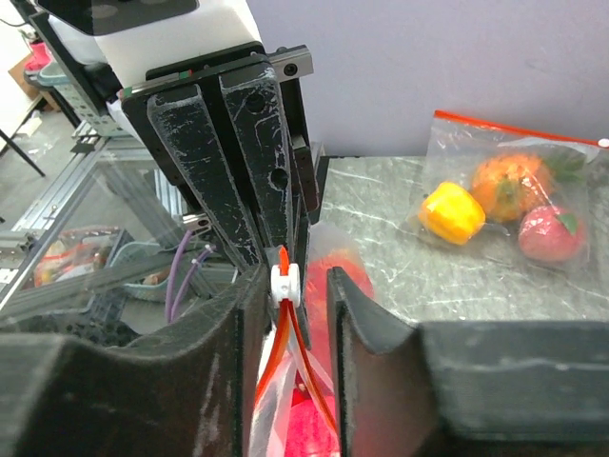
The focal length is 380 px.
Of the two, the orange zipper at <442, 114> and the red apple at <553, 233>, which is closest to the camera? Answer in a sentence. Between the orange zipper at <442, 114> and the red apple at <553, 233>, the one more in the foreground is the red apple.
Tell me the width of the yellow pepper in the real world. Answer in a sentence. The real width of the yellow pepper is roughly 3.1 inches.
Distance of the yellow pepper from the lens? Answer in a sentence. The z-distance from the camera to the yellow pepper is 19.9 inches.
